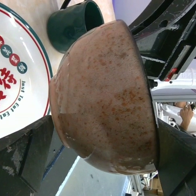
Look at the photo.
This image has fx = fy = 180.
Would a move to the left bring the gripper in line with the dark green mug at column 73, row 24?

Yes

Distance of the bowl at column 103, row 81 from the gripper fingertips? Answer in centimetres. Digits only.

5.5

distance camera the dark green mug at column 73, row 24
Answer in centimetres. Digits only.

30.0

